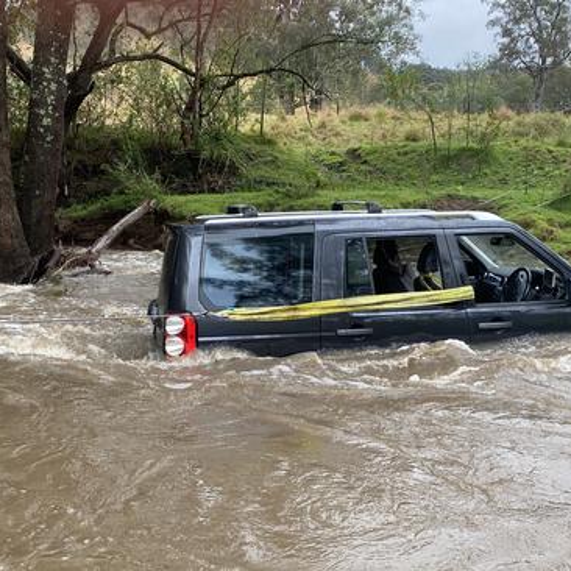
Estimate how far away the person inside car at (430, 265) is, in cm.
684.8
